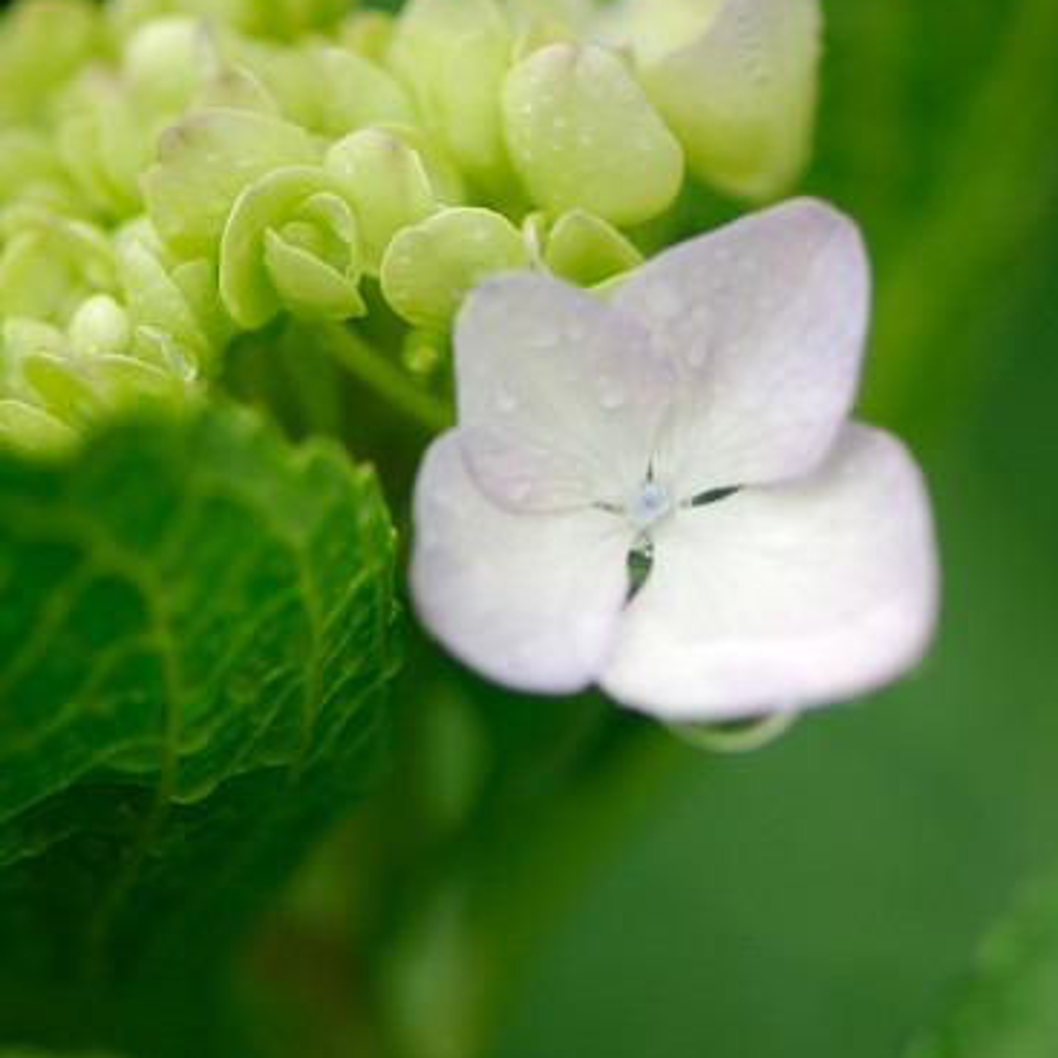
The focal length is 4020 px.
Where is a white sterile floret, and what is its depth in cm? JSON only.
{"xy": [676, 482], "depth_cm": 23.1}
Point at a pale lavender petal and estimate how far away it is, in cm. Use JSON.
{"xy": [785, 592], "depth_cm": 22.2}
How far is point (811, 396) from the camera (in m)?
0.22
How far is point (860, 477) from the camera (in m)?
0.22
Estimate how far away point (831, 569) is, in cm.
22.1
